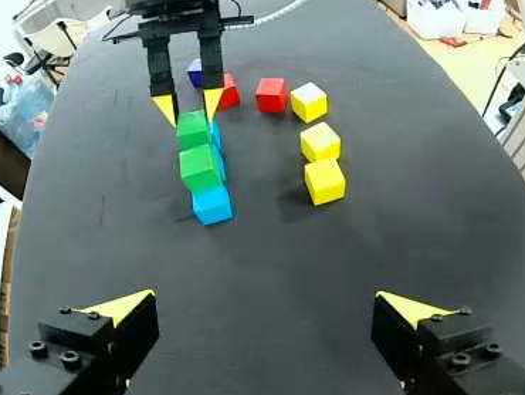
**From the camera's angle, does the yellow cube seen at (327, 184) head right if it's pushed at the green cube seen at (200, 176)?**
No

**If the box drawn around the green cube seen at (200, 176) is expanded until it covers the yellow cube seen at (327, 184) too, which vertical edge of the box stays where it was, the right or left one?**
Left

